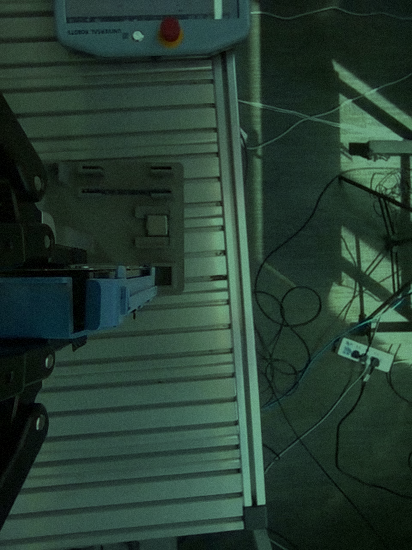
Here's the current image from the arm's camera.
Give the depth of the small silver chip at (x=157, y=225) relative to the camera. 1.7 feet.
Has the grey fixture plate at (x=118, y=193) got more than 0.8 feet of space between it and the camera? Yep.
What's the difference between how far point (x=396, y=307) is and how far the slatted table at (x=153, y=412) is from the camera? 2.8 feet.
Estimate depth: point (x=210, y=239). 1.8 feet.
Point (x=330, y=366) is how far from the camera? 4.7 feet.
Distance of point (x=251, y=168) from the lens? 4.6 feet.
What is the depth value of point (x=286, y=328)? 4.6 feet.
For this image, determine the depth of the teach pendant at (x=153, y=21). 1.7 feet.
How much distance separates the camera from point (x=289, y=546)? 4.7 feet.
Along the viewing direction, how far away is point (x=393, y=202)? 4.3 feet.
